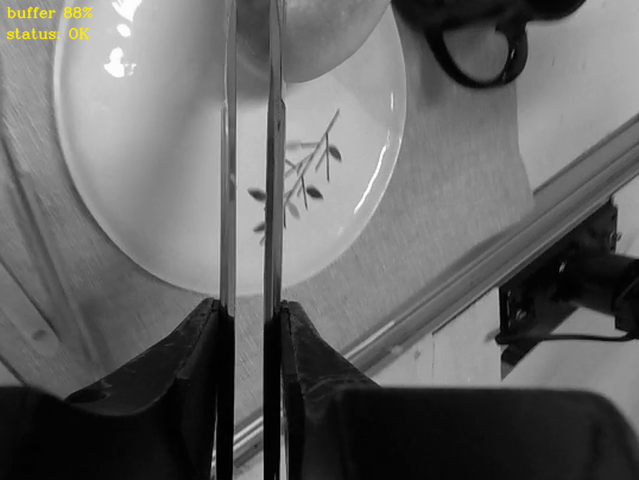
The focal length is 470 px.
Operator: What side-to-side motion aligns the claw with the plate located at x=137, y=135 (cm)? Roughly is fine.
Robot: left 6 centimetres
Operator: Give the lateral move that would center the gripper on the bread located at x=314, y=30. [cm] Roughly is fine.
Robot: right 2 centimetres
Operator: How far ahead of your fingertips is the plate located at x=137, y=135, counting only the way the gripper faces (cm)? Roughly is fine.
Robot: 11 centimetres
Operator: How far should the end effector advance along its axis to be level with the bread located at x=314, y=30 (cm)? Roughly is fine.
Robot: 11 centimetres
